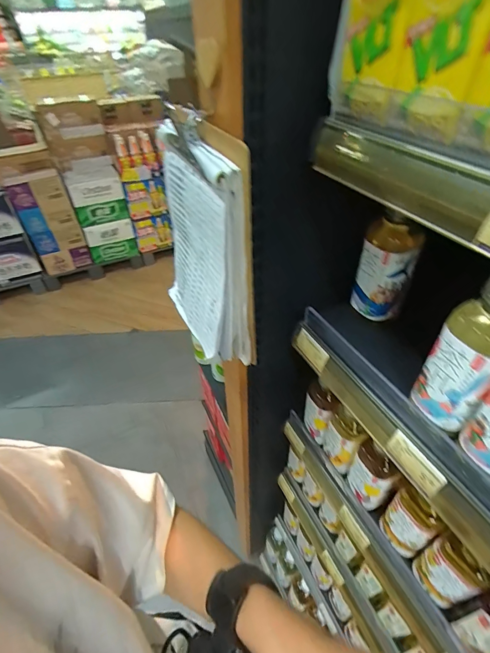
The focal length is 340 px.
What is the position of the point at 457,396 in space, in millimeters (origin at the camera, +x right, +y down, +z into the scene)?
(208, 69, 334)

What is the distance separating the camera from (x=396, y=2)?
0.855 feet

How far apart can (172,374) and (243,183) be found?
2.165m

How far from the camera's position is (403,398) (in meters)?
0.406

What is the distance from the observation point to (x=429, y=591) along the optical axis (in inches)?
18.54

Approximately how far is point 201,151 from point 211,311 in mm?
195

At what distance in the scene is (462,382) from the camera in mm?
325

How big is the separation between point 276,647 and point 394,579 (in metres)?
0.397

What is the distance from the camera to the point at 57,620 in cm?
21.0

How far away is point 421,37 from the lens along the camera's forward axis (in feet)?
0.842

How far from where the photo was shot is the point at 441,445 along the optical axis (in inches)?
14.39

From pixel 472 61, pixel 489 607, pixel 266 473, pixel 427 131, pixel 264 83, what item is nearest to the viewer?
pixel 472 61

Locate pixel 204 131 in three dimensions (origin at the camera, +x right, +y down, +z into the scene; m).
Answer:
(-0.044, -0.210, 0.368)

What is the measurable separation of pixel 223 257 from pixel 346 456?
1.279 feet

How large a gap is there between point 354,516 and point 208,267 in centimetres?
47.8

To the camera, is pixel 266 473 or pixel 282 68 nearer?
pixel 282 68

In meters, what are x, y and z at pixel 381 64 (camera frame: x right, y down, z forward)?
(0.115, -0.221, 0.288)

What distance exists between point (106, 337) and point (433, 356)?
243.9cm

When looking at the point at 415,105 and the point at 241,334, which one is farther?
the point at 241,334

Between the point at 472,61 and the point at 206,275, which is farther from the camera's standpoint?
the point at 206,275

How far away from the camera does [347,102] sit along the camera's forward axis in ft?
1.067

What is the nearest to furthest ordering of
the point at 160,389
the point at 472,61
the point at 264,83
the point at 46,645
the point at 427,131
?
the point at 46,645
the point at 472,61
the point at 427,131
the point at 264,83
the point at 160,389

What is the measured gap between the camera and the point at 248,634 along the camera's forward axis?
0.780 ft
